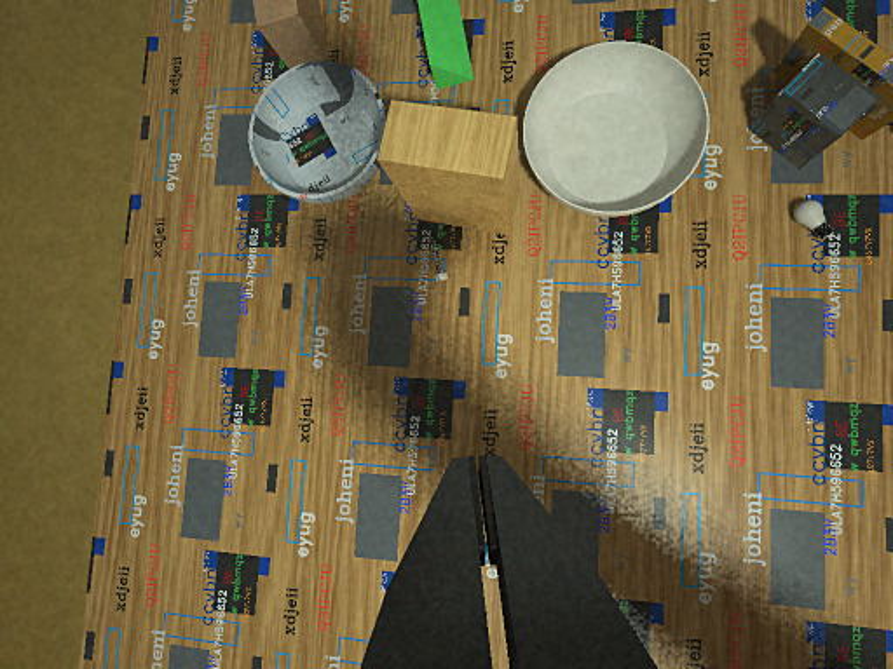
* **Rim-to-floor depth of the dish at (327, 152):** 39 millimeters
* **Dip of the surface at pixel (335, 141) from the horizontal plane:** 0 degrees
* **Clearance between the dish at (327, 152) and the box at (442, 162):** 35 millimeters
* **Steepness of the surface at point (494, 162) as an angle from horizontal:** 1 degree
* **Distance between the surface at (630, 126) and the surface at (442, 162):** 212 millimeters
